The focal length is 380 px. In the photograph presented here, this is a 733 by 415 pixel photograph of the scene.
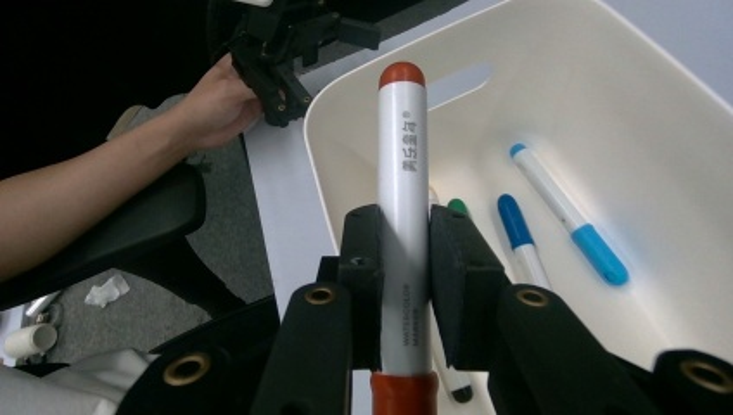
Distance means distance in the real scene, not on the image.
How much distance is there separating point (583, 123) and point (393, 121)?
217 mm

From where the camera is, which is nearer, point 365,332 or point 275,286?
point 365,332

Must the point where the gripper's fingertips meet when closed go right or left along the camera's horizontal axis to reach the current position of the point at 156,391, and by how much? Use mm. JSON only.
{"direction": "left", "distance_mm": 38}

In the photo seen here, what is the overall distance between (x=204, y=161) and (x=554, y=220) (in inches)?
51.88

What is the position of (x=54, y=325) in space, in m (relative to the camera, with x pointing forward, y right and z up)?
(1.222, -1.022, -0.388)

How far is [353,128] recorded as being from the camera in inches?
10.33

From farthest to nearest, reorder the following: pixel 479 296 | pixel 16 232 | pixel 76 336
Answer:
pixel 76 336
pixel 16 232
pixel 479 296

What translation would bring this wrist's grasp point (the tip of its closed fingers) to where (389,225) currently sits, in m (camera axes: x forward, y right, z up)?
(-0.012, -0.003, 0.002)

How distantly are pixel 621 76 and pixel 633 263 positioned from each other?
0.133 meters

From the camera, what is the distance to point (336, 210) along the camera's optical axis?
0.697 ft

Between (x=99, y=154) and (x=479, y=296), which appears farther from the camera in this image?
(x=99, y=154)

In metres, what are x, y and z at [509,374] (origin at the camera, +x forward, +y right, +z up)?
(0.062, 0.024, -0.028)

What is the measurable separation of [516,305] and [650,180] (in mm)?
225

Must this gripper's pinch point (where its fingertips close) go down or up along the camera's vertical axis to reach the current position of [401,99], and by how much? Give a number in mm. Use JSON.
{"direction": "up", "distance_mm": 38}

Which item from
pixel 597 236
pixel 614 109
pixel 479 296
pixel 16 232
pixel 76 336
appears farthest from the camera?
pixel 76 336

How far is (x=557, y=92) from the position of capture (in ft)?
0.878

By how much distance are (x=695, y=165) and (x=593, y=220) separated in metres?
0.098

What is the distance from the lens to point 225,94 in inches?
13.38

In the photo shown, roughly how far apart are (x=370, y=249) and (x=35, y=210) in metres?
0.406

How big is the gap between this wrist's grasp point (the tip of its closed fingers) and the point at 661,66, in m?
0.177

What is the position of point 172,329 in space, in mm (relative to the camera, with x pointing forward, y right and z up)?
(1116, -581, -364)

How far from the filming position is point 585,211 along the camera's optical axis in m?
0.291

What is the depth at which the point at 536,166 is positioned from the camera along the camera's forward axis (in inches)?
12.17

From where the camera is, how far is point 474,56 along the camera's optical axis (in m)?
0.246

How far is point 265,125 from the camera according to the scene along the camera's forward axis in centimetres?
43.1

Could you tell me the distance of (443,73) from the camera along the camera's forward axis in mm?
249
